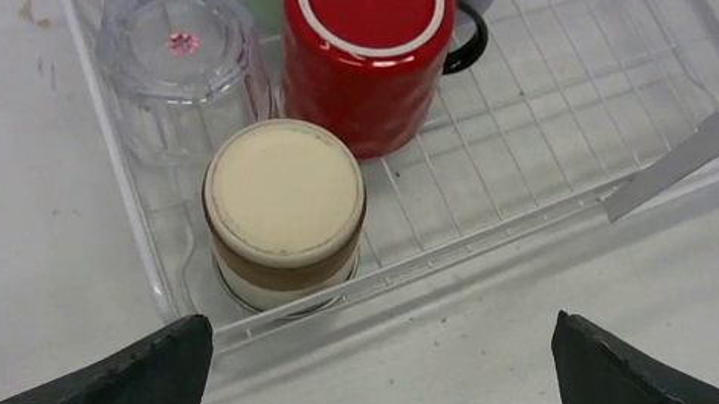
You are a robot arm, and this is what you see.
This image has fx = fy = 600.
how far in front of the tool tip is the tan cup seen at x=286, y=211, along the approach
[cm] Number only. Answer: 10
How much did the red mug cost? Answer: The photo can't show what the red mug cost.
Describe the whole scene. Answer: Several cups and mugs sit upside down on a white wire rack, including a red one with a black handle, a cream one with a brown band and a clear one. The rack stands on a pale, slightly marked surface. Two dark gripper fingers reach in from the bottom of the view.
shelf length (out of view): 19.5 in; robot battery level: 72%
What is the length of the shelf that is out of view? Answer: The shelf's length is given as 19.5 in.
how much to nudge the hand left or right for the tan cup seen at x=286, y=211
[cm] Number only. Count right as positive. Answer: -4
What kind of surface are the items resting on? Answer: A white wire rack
